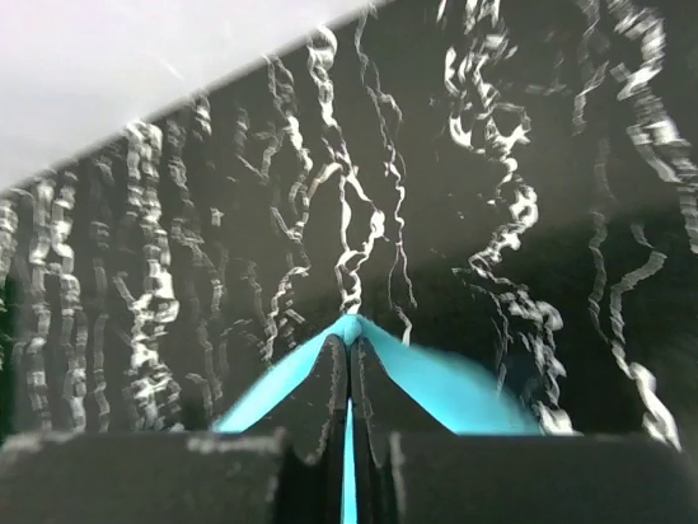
- Which is the more distant of point (474, 319) and point (136, 252)?
- point (136, 252)
- When you look at this photo, can you tell me which of the two, point (687, 333) or point (215, 255), is positioned farther away from the camera that took it?
- point (215, 255)
- In this image, is point (314, 38) over 80 cm away from the camera? Return a boolean.
- false
- What's the distance from my viewpoint to point (332, 187)?
- 40.3 cm
- Find the real distance, not the image one, between point (687, 333) and point (314, 38).
- 36.3 cm
